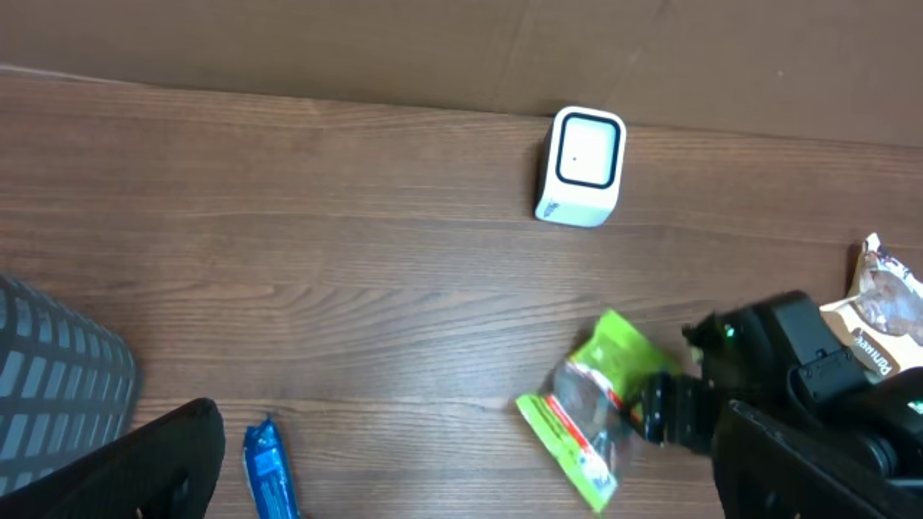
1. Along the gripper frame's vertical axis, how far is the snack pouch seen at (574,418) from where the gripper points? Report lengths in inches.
11.8 inches down
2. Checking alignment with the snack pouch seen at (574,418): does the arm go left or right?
right
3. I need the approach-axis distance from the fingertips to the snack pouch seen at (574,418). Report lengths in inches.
12.0 inches
